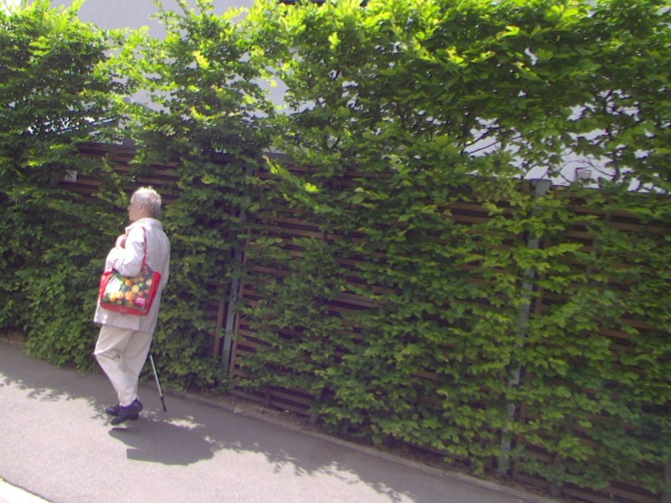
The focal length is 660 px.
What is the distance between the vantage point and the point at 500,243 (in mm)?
4286

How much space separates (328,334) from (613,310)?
1742 millimetres

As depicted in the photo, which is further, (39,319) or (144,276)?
(39,319)

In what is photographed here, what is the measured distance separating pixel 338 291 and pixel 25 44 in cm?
366

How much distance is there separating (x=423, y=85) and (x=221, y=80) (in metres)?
1.63

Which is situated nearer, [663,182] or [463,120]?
[663,182]

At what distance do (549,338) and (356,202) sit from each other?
4.62 ft

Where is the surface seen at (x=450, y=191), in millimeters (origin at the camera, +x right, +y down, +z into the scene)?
(701, -365, 4349)

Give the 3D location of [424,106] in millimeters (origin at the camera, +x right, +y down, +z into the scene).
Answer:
(550, -896, 4361)

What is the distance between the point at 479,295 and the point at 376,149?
112cm

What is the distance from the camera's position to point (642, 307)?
4.05 metres

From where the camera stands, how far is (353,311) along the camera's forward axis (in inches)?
194

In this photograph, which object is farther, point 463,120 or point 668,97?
point 463,120

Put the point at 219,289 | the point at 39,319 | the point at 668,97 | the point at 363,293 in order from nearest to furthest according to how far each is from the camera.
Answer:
1. the point at 668,97
2. the point at 363,293
3. the point at 219,289
4. the point at 39,319

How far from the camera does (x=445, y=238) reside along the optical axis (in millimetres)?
4748

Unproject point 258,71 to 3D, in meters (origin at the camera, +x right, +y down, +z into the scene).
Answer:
(-0.59, -1.33, 5.02)

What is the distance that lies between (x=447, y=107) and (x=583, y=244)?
3.87ft

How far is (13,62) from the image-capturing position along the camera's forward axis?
564 centimetres

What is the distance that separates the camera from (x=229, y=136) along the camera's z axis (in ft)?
16.1

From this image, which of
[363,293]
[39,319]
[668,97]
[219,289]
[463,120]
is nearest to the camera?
[668,97]

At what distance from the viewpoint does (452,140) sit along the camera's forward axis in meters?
4.27

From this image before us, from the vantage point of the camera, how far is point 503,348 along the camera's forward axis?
4.52m

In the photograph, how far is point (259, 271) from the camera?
17.1 feet
